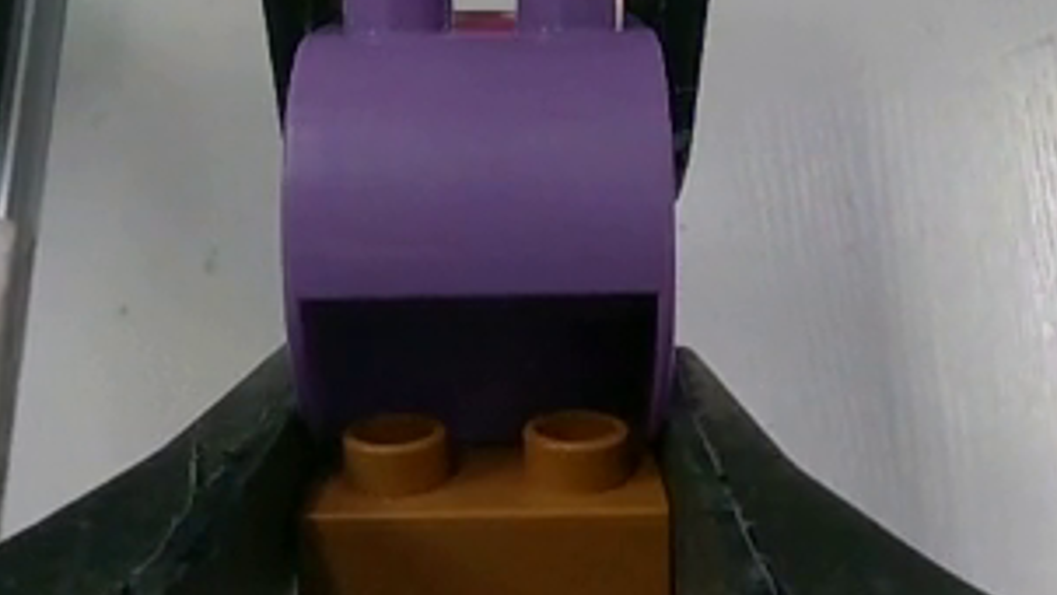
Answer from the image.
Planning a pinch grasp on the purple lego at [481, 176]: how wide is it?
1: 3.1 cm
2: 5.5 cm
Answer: 1
